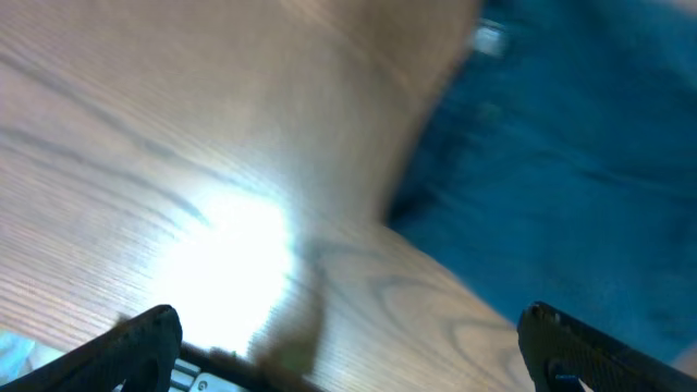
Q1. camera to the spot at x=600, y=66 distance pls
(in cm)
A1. 42.4 centimeters

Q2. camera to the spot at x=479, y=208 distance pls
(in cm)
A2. 43.2 centimeters

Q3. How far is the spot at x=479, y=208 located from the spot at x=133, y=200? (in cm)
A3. 39.5 centimeters

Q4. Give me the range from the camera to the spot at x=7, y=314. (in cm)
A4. 37.8 centimeters

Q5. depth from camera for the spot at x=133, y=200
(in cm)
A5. 37.7 centimeters

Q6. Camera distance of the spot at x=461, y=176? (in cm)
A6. 42.2 centimeters

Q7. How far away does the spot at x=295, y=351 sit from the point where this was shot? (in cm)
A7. 42.9 centimeters

